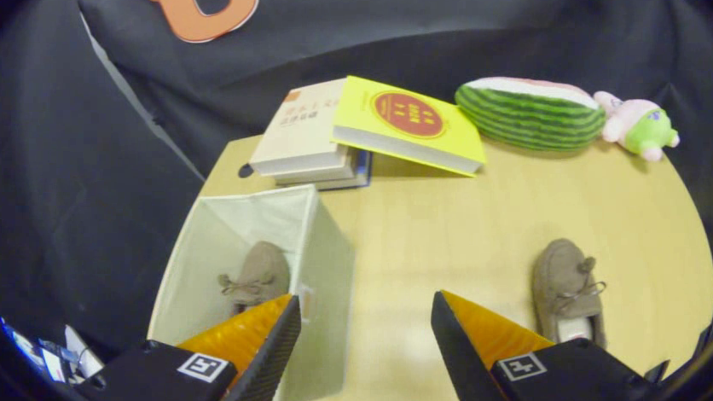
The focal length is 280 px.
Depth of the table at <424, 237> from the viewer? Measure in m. 0.395 m
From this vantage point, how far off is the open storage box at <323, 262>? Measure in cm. 27.6 cm
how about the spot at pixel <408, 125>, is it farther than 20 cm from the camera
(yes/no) yes
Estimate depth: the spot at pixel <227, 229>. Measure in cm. 35.7 cm
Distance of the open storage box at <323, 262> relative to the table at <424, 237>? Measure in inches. 7.1 in
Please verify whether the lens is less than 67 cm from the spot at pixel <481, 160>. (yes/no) yes
